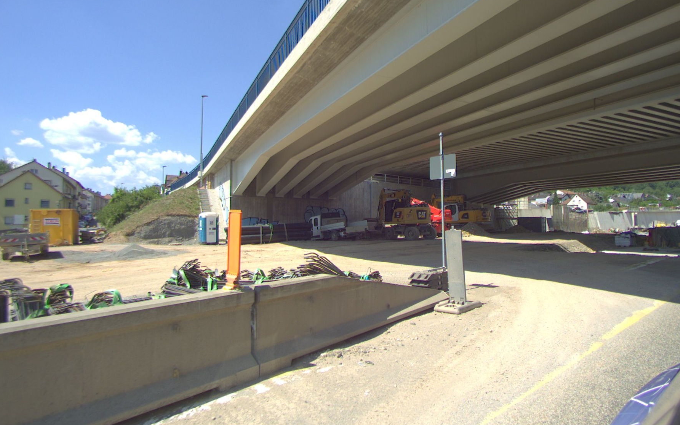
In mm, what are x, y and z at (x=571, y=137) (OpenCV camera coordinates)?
(17064, -5305, 28288)

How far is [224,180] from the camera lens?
110 feet

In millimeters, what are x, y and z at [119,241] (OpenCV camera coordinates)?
(-16925, 2141, 29145)

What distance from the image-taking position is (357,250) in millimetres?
21207

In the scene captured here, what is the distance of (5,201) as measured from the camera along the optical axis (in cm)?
6099

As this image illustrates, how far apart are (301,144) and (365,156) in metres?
5.72

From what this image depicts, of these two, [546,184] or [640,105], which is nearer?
[640,105]

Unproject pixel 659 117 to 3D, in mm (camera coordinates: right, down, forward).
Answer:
(19457, -5546, 23423)

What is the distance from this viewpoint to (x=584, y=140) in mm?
28993

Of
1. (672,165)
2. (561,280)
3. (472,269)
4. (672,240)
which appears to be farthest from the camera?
(672,165)

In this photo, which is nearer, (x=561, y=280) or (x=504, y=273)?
(x=561, y=280)

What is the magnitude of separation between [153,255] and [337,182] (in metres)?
20.7

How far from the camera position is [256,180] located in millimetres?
32481

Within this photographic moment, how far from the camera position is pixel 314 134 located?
21.6m

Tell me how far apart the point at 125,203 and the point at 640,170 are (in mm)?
70066

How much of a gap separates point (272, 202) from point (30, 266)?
19.6 meters

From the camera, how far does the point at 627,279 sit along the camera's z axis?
8518 millimetres

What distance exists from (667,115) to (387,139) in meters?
16.6

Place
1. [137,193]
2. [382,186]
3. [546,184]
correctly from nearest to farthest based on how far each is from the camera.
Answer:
[382,186] → [546,184] → [137,193]

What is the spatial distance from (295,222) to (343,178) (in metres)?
5.79

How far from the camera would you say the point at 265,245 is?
918 inches

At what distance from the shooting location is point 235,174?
1230 inches

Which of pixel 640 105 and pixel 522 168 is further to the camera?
pixel 522 168
